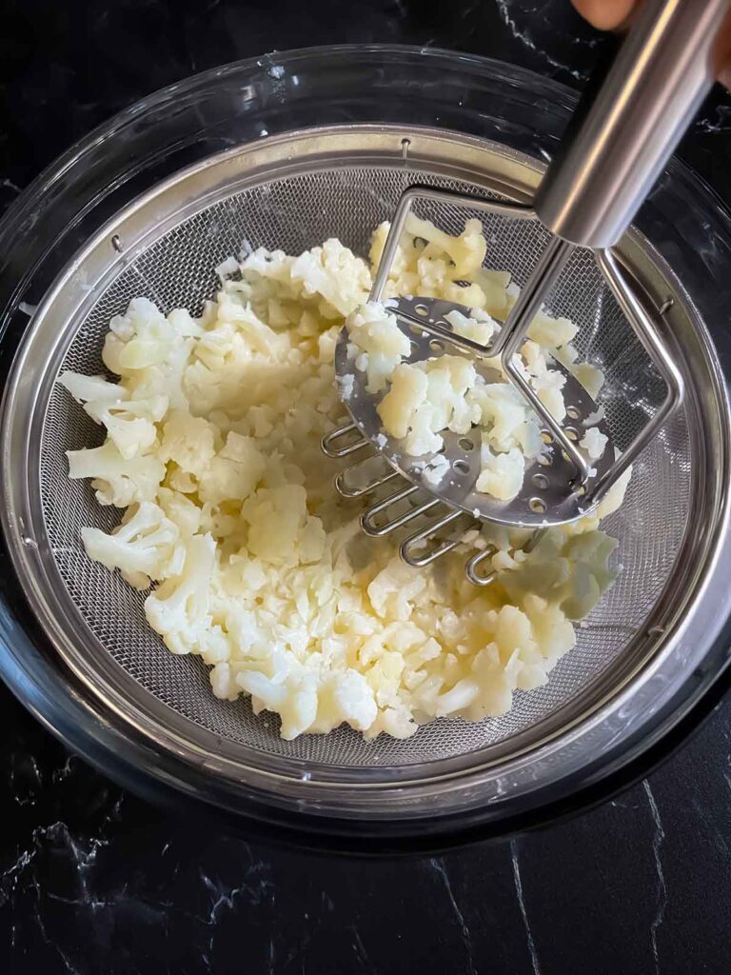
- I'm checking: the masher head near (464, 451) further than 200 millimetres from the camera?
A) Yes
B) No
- A)
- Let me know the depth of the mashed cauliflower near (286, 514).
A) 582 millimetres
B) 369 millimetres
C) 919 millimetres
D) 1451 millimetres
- B)
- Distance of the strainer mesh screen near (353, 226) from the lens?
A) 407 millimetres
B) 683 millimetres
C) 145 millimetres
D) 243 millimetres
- A)
